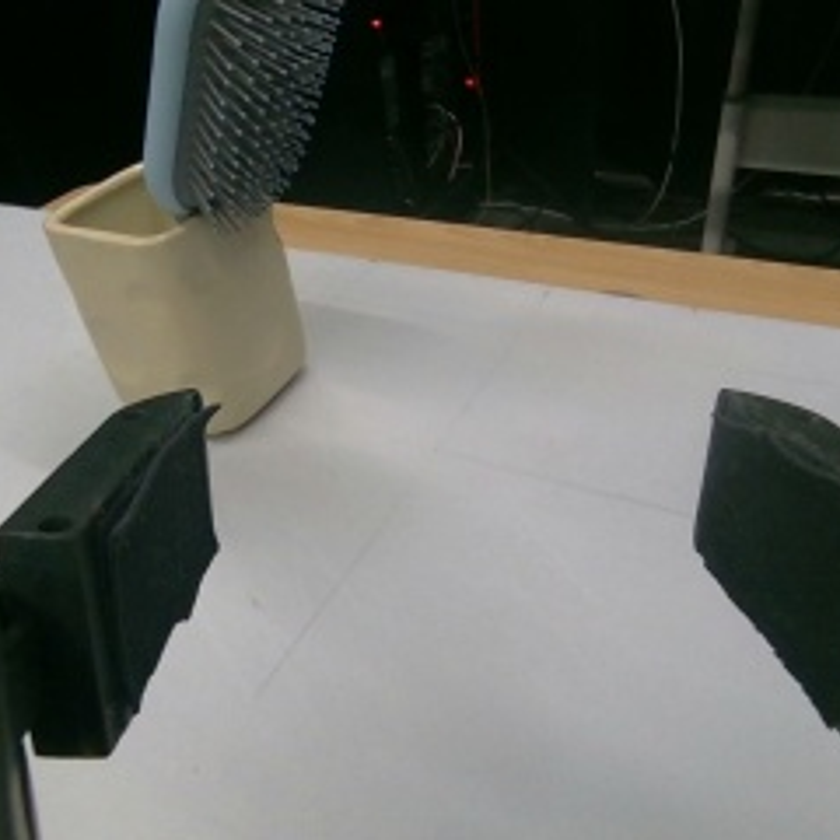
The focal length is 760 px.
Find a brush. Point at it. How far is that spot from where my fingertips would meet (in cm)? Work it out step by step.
Where the fingertips would meet: at (454, 464), depth ≈ 11.2 cm
Brush: at (243, 50), depth ≈ 25.5 cm
Ahead = object depth - fingertip depth = 25.5 - 11.2 = 14.3 cm
Right of the fingertips ≈ -6.0 cm
Down from the fingertips ≈ -13.1 cm
Total distance = √(ahead² + right² + down²) = √(14.3² + (-6.0)² + (-13.1)²) = 20.3 cm
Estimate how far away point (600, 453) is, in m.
0.33
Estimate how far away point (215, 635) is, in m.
0.28
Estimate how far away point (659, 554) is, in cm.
28.0
